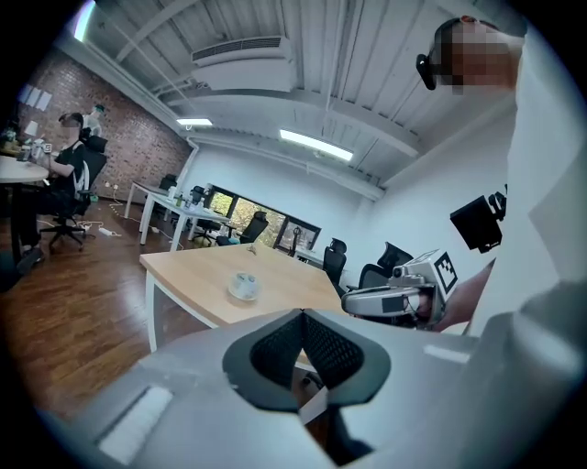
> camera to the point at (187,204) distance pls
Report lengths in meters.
roughly 1.32 meters
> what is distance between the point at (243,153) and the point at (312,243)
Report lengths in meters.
roughly 2.92 meters
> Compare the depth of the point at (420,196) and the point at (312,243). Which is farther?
the point at (312,243)
